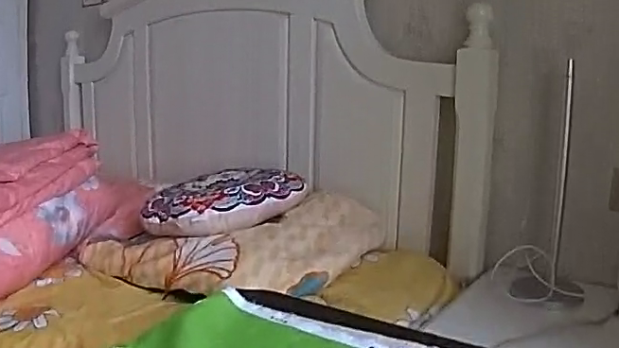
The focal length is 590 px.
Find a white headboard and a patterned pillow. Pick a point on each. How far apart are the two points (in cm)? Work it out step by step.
White headboard: at (227, 63), depth ≈ 149.8 cm
Patterned pillow: at (233, 200), depth ≈ 118.8 cm
Difference in the image plane ≈ 39.4 cm
Depth difference = 149.8 - 118.8 = 31.0 cm
Total distance = sqrt(difference in the image plane^2 + depth difference^2) = sqrt(39.4^2 + 31.0^2) = 50.1 cm
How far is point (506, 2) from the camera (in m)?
1.128
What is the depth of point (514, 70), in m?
1.156
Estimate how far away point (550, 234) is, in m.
1.190
